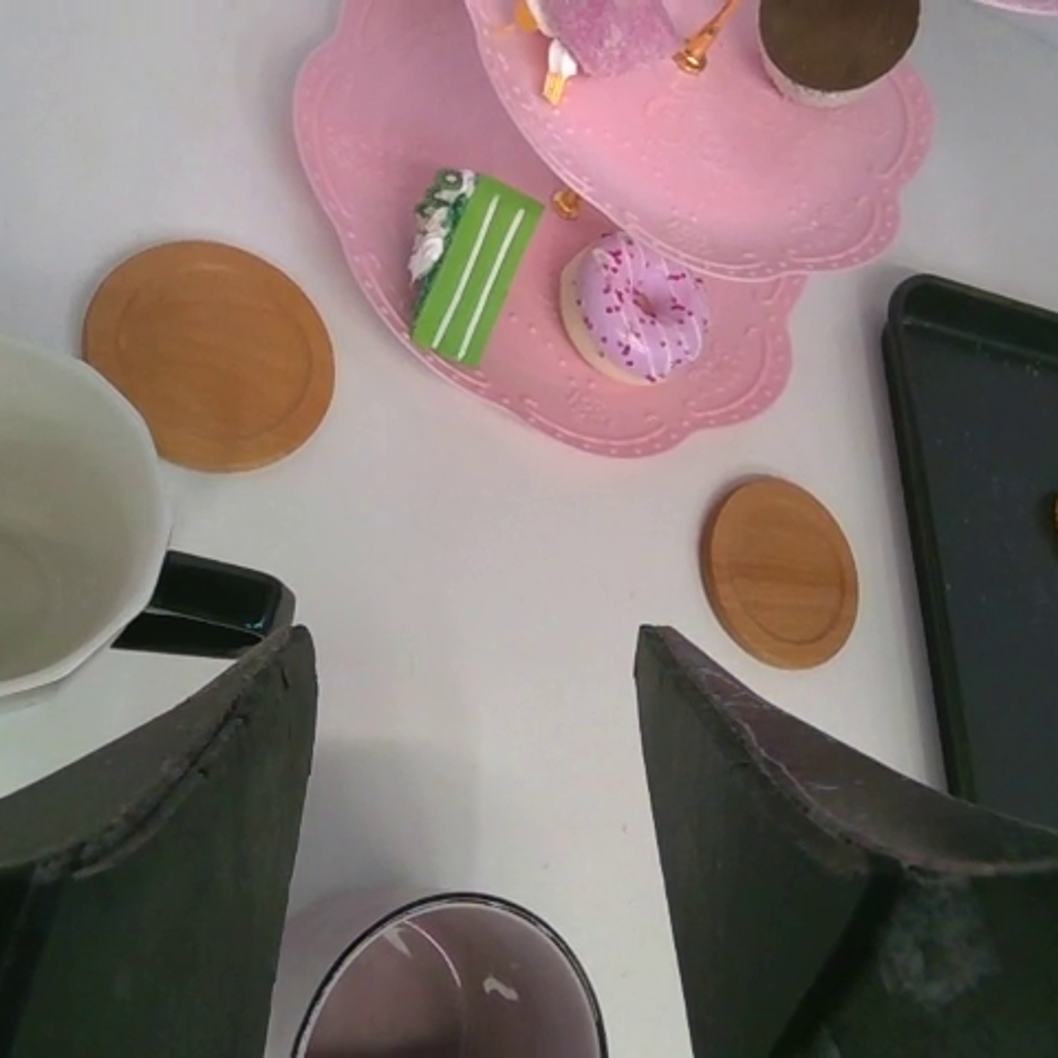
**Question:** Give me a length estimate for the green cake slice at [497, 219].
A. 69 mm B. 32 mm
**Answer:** A. 69 mm

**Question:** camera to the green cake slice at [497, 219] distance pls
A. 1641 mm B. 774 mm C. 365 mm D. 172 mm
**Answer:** C. 365 mm

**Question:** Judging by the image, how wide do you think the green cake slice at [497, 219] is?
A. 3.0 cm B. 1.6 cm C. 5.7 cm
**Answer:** A. 3.0 cm

